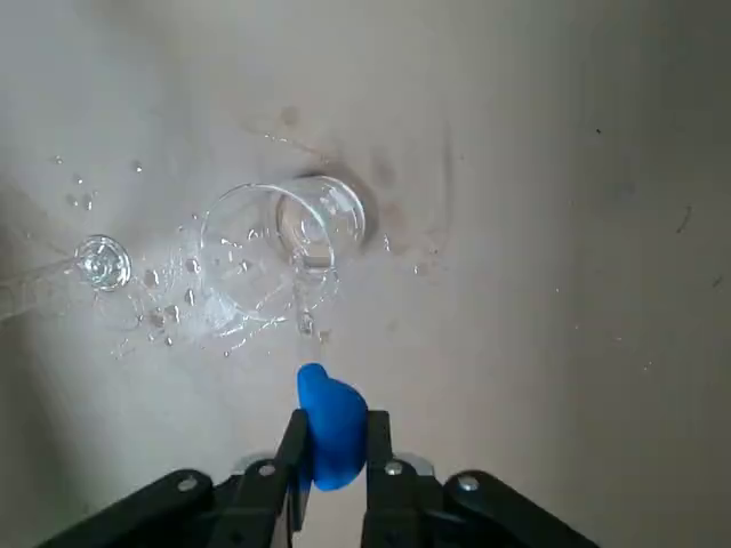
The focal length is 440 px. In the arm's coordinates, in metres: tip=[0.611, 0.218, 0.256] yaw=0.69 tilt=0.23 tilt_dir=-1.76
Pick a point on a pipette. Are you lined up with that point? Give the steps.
Pipette: at (334, 434)
Going straight down, the gripper lands at: (342, 430)
Offset right in the image ≈ 0.003 m
Offset up in the image ≈ 0.011 m
Image right, in the arm's axes = (cos(yaw), sin(yaw)) = (cos(0.69), sin(0.69)) = (0.771, 0.637)
Image up, in the arm's axes = (-sin(yaw), cos(yaw)) = (-0.637, 0.771)
Move = offset right * image right + offset up * image up = 0.003 * (0.771, 0.637) + 0.011 * (-0.637, 0.771) = (-0.005, 0.010) m
Target = tip + move = (0.611, 0.218) + (-0.005, 0.010) = (0.606, 0.228) m
Distance to move = sqrt((-0.005)^2 + 0.010^2) = 0.011 m
Lined up (within 0.02 m)? 0.011 < 0.02, so yes
